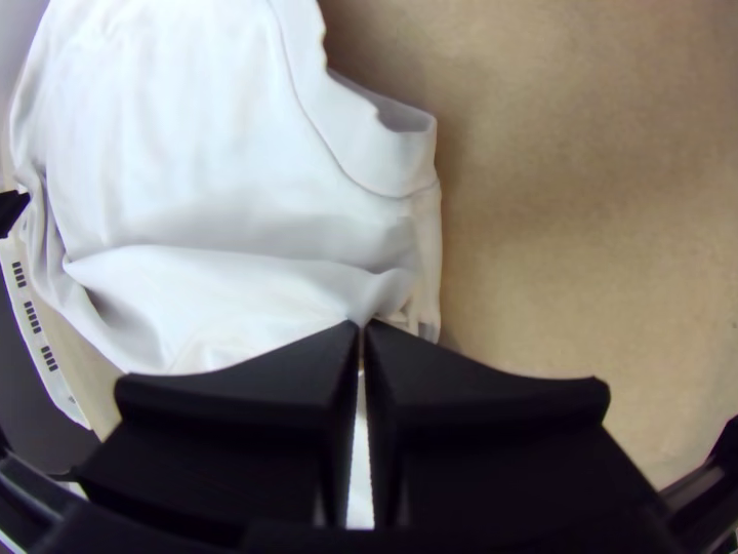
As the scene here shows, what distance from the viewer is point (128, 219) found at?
0.655ft

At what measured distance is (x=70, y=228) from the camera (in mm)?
251

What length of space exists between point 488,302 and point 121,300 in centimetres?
25.5

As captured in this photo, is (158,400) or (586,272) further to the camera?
(586,272)

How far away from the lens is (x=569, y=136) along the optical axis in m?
0.10

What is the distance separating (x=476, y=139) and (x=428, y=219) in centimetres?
3.4

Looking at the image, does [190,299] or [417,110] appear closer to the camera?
[417,110]

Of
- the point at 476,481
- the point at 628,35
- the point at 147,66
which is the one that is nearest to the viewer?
the point at 476,481

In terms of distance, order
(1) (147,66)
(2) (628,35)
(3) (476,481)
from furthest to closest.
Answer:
(1) (147,66), (2) (628,35), (3) (476,481)

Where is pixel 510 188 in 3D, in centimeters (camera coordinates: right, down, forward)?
(5.2, -3.1, 11.7)

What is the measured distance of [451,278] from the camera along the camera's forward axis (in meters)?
0.14

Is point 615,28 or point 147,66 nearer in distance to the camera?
point 615,28

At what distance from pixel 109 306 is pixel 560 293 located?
12.42 inches

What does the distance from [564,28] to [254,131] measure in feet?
0.44

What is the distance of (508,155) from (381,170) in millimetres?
46

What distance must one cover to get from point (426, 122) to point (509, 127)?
0.03m

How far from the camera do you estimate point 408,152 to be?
0.11m

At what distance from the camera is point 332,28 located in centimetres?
11.7

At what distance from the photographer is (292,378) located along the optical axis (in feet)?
0.18

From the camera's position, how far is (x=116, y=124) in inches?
7.10

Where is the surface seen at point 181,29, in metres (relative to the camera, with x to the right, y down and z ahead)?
(-0.105, -0.134, 0.139)

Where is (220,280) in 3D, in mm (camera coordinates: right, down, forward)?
(-73, 3, 165)

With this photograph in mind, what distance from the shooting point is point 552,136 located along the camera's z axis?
4.12 inches
